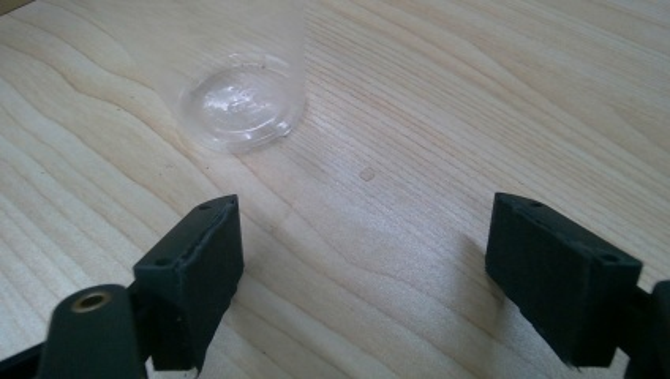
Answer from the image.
Range to pixel (305, 114), in millimeters? A rough figure will do.
Answer: 133
What's the depth to pixel (386, 288), in millimeters? A rough figure will do.
Answer: 100
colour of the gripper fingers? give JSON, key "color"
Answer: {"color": "black"}
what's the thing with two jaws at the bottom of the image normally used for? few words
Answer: gripping and picking up objects
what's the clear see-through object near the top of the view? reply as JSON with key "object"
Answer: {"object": "plastic cup"}
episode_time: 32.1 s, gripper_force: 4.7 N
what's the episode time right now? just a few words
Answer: 32.1 s
Determine whether the cup at (240, 98) or pixel (271, 267) is closer to the camera.
Answer: pixel (271, 267)
